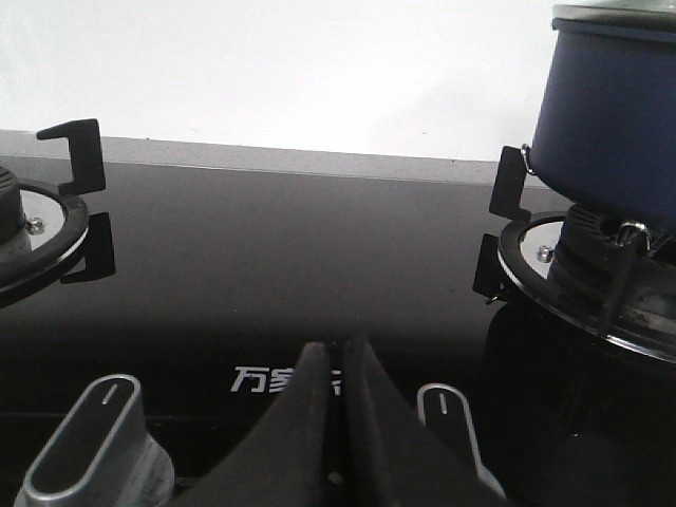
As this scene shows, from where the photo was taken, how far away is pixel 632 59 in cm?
22.5

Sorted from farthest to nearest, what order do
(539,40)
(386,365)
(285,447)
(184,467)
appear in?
1. (539,40)
2. (386,365)
3. (184,467)
4. (285,447)

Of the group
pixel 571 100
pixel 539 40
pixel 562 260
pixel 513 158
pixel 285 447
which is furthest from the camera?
pixel 539 40

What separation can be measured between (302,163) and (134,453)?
1.282ft

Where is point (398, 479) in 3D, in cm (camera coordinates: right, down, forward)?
(0.7, 2.8, 6.0)

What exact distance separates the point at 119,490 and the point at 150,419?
81 mm

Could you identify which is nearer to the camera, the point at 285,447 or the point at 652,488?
the point at 285,447

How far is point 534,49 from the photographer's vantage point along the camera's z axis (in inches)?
20.16

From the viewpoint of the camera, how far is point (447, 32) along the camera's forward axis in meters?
0.503

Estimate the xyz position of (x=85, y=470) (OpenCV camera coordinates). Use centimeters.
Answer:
(-5.0, 4.7, 10.4)

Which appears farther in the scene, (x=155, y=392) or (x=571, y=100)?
(x=571, y=100)

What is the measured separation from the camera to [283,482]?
0.197ft

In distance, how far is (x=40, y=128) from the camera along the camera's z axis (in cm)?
52.3

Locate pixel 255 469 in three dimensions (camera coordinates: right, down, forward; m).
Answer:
(-0.010, 0.028, 0.063)

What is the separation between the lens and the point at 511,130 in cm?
54.3

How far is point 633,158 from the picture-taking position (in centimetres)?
23.4

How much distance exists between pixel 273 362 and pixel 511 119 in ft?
1.345

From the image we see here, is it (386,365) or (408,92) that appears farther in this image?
(408,92)

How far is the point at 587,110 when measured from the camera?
25.0cm

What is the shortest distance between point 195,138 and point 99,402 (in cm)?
44.3

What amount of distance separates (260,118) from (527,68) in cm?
27.0

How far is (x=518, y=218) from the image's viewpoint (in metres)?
0.364
